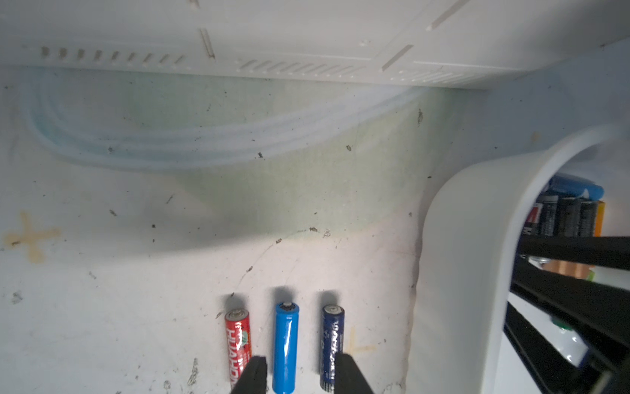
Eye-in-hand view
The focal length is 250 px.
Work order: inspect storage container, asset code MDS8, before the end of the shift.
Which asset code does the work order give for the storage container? Asset code MDS8
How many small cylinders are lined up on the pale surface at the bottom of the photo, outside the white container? There are three small cylinders lined up there.
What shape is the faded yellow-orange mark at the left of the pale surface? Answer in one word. Cross
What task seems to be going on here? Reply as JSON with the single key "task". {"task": "collecting batteries into a white container"}
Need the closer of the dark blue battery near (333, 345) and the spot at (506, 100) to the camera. The dark blue battery near (333, 345) is in front.
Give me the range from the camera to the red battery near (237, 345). 5.1 inches, roughly.
